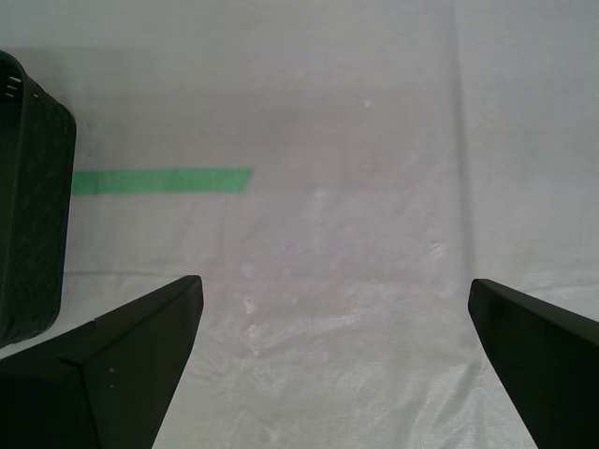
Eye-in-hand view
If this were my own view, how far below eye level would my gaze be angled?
Roughly 83°
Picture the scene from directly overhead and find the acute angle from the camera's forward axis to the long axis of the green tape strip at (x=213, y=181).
Roughly 88°
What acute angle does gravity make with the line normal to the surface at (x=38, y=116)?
Roughly 87°
